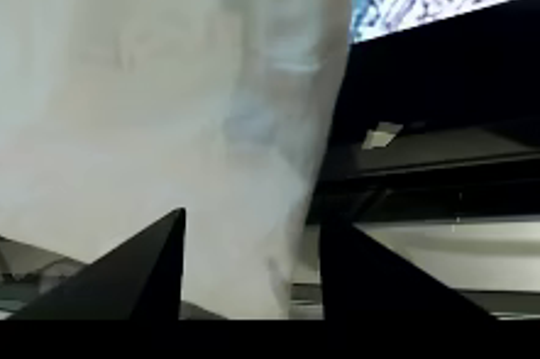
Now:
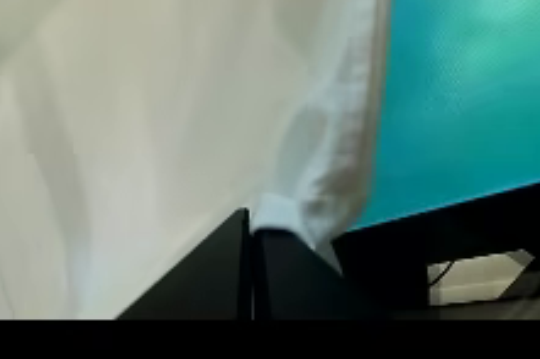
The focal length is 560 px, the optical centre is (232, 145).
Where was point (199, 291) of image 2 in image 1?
on the gripper
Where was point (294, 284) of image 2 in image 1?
on the gripper
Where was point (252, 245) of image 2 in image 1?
on the gripper
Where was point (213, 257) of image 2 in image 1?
on the gripper
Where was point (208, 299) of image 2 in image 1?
on the gripper
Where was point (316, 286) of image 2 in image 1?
on the gripper
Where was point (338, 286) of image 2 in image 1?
on the gripper
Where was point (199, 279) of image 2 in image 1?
on the gripper
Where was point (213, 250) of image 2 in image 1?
on the gripper
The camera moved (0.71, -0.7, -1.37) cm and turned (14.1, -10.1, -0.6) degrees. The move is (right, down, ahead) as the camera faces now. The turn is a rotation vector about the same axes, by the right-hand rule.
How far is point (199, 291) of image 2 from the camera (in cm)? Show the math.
Same point in image 1: it moves with the camera, so can't triangulate
Estimated depth ≈ 11.1 cm
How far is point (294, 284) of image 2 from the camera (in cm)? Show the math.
Same point in image 1: it moves with the camera, so can't triangulate
Estimated depth ≈ 11.5 cm
